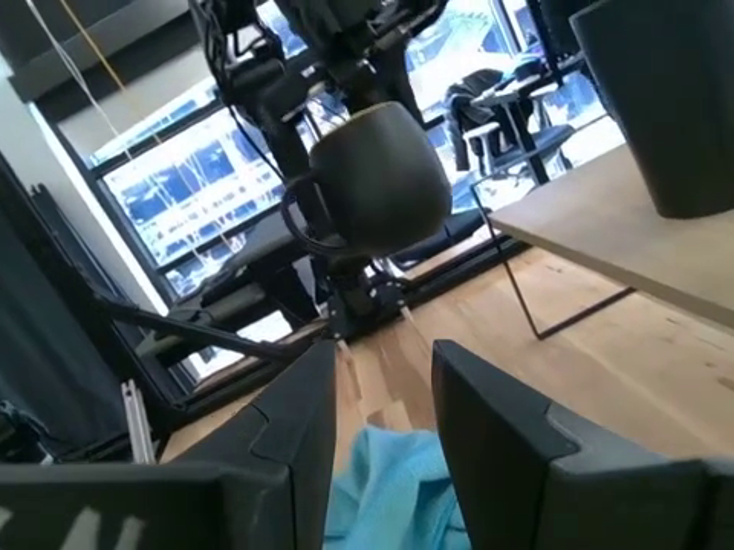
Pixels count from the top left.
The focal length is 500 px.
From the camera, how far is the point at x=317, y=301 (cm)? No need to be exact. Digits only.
77
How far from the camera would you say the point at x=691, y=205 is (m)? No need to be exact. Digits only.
0.29
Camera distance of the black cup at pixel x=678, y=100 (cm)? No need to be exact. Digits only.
26
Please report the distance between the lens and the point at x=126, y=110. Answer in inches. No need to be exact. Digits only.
131
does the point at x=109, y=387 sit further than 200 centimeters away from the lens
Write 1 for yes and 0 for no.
1
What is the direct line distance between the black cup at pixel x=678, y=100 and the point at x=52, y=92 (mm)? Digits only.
3946
